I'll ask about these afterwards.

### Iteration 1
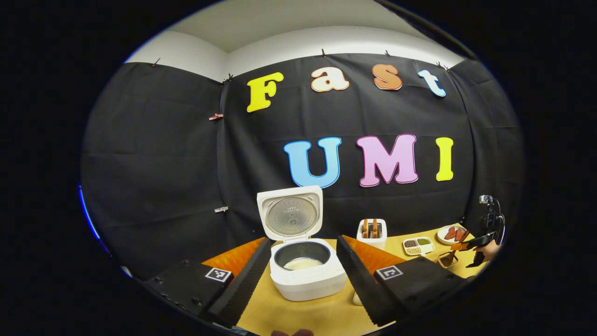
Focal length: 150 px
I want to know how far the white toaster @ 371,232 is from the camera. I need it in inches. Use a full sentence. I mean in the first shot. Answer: In camera coordinates, the white toaster @ 371,232 has a depth of 19.8 inches.

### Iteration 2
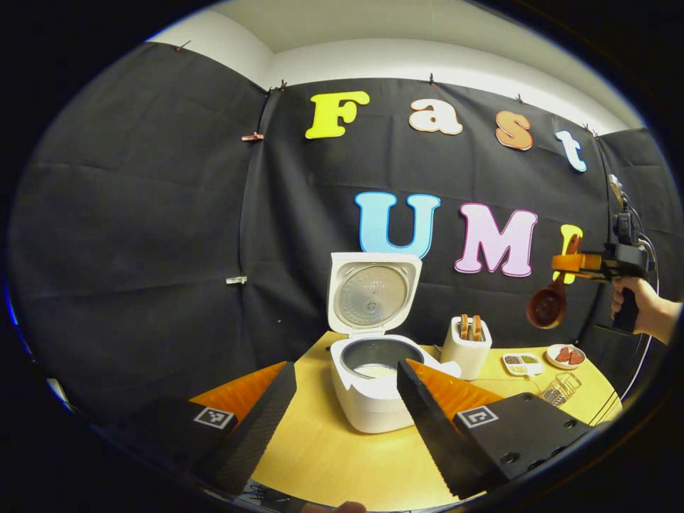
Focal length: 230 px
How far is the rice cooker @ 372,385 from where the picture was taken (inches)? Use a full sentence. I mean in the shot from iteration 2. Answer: The camera sees the rice cooker @ 372,385 at a depth of 13.6 inches.
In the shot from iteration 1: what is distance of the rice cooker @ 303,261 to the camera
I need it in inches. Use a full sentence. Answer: The distance between the lens and the rice cooker @ 303,261 is 20.6 inches.
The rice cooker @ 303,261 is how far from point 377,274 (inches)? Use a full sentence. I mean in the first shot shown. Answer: The rice cooker @ 303,261 lies at a distance from point 377,274 of about 23.0 inches.
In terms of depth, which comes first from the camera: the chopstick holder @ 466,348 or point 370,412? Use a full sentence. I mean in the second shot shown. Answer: The chopstick holder @ 466,348 and point 370,412 differ in depth, and the closer of them is point 370,412.
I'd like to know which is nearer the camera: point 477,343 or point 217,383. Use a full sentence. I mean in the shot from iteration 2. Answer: From the camera's viewpoint, the closer of point 477,343 and point 217,383 is point 477,343.
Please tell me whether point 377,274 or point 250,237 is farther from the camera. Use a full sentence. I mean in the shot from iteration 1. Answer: Comparing point 377,274 with point 250,237, the object at greater depth is point 250,237.
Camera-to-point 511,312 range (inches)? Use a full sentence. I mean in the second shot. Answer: As far as I can tell, point 511,312 is 27.6 inches from the camera.
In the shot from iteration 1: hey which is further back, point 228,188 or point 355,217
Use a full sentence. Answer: Given point 228,188 and point 355,217, the farther one from the lens is point 228,188.
